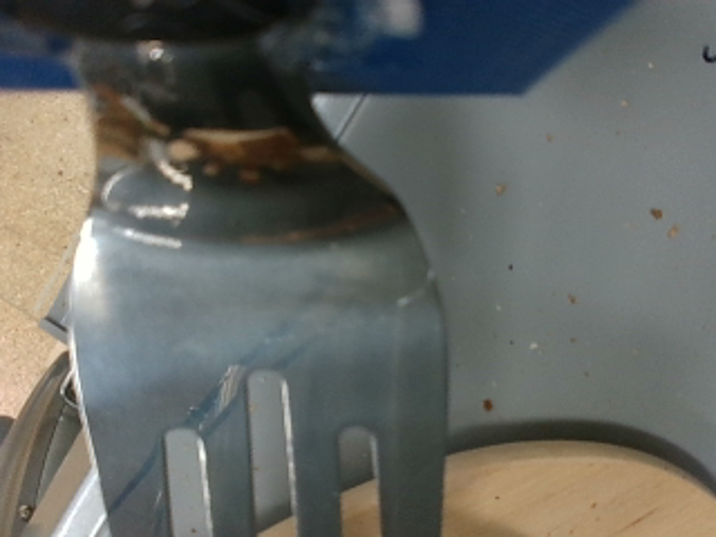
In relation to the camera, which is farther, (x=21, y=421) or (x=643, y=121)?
(x=21, y=421)

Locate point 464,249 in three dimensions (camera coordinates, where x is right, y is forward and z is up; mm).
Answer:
(22, 157, 4)

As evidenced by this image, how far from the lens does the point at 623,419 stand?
17.0 cm

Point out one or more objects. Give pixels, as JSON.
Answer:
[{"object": "metal fork", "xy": [247, 291]}]

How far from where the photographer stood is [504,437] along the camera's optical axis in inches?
6.60

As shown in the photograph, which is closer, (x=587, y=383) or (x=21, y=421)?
(x=587, y=383)

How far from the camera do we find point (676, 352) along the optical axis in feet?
0.55

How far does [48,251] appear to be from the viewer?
1.287ft

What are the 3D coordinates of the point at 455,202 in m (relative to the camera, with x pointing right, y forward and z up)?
(0.020, 0.155, 0.014)

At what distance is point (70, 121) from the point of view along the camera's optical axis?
377 mm

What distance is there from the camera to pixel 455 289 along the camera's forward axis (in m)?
0.16

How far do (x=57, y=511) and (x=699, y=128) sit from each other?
178 mm

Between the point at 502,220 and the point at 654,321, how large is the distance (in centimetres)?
4.5

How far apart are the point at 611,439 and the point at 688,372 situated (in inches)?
0.97

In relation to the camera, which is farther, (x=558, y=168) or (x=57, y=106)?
(x=57, y=106)

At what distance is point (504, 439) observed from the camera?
0.550 feet

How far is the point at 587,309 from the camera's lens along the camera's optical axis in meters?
0.16

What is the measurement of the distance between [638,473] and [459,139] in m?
0.09
